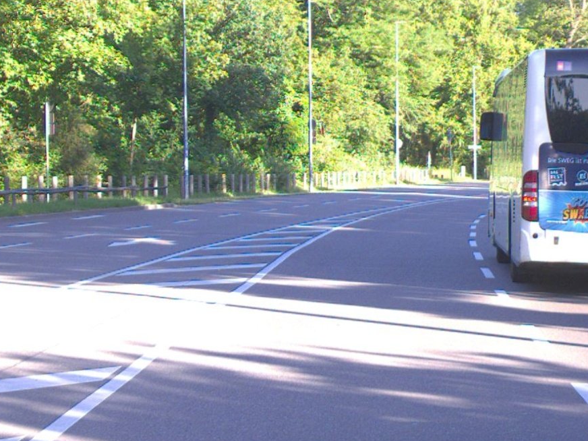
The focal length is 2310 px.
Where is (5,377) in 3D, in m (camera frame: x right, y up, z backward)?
(-2.01, -1.08, -16.11)

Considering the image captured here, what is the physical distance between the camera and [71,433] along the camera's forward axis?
12906 millimetres

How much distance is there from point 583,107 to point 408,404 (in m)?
11.4

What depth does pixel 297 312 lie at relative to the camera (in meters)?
23.7

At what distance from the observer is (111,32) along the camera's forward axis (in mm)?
67731

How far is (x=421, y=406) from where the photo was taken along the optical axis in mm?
14906

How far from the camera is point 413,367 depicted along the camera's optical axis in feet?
58.3

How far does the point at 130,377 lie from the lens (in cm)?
1645

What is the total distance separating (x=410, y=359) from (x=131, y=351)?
2.24 m

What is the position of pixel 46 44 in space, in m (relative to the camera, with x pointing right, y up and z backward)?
(-7.53, 5.31, -70.08)

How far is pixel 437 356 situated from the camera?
18.9 metres

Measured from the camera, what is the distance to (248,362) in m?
17.9

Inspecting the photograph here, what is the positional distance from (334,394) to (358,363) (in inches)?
98.2

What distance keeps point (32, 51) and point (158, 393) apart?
55.3 metres

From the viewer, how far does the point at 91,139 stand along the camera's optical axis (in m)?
77.7

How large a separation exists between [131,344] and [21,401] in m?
4.60

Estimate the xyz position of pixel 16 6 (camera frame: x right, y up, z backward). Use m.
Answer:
(-7.93, 6.07, -65.91)

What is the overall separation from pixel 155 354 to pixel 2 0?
52.6m
